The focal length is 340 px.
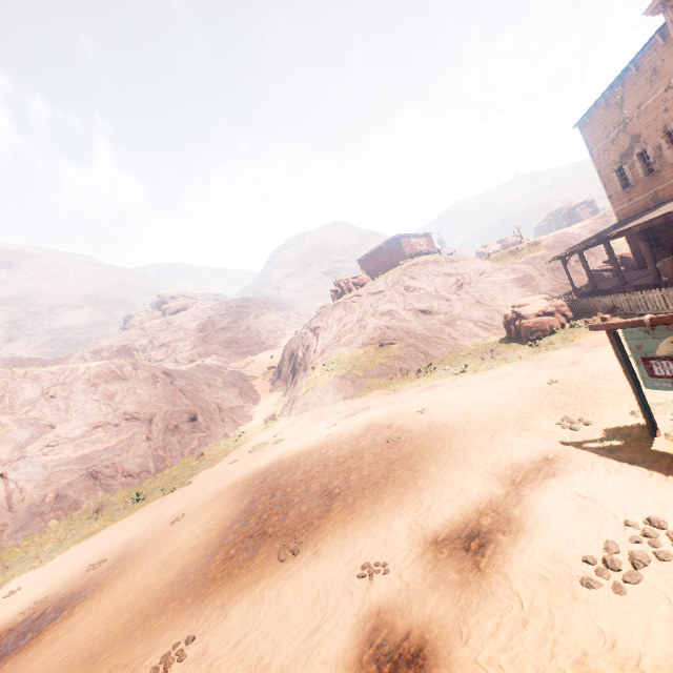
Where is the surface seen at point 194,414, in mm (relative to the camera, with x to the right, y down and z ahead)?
(-11056, 6079, 26109)

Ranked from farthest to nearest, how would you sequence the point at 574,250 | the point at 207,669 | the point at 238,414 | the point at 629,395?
the point at 238,414 → the point at 574,250 → the point at 629,395 → the point at 207,669

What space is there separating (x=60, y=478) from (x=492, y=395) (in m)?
24.0

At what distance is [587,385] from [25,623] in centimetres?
1662

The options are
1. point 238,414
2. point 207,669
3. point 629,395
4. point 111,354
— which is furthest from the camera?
point 111,354

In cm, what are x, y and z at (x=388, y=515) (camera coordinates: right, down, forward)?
(110, 377, 708)

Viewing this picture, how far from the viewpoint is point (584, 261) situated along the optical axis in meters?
20.3

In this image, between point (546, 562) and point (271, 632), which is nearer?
point (546, 562)

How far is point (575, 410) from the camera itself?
8.41 metres

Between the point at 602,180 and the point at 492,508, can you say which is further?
the point at 602,180

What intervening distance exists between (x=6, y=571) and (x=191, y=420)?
12.4 metres

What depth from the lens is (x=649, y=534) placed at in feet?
13.8

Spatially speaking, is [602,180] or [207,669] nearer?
[207,669]

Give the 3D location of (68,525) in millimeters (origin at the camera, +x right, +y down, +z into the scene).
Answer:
(-13756, 9702, 17297)

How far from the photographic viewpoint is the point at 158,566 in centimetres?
916

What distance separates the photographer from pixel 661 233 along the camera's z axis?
61.9ft

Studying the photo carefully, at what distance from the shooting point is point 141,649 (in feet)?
19.9

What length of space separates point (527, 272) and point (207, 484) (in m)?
30.4

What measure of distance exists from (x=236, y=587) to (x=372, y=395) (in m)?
13.5

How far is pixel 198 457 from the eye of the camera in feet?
71.2

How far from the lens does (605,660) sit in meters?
3.10

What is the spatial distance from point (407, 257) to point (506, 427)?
39857mm

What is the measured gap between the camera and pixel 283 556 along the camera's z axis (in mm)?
7059
